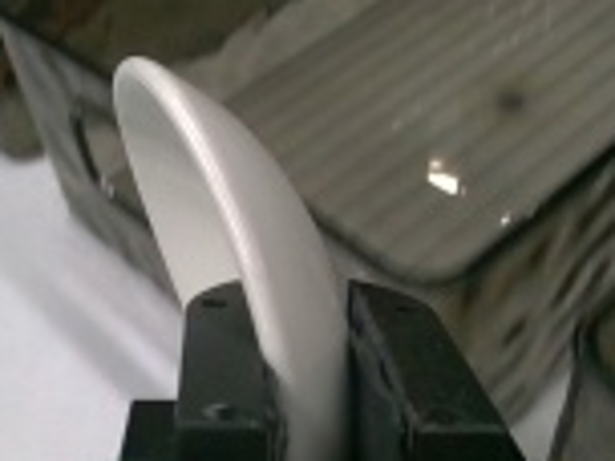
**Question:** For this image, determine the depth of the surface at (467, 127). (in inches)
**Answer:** 11.4

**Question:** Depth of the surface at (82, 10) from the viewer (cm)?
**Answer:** 25.0

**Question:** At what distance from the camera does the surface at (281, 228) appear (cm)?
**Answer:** 10.1

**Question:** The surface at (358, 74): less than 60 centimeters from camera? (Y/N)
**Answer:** Y

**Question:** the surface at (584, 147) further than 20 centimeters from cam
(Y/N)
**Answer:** Y

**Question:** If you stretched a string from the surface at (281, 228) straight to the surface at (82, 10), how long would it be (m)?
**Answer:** 0.172

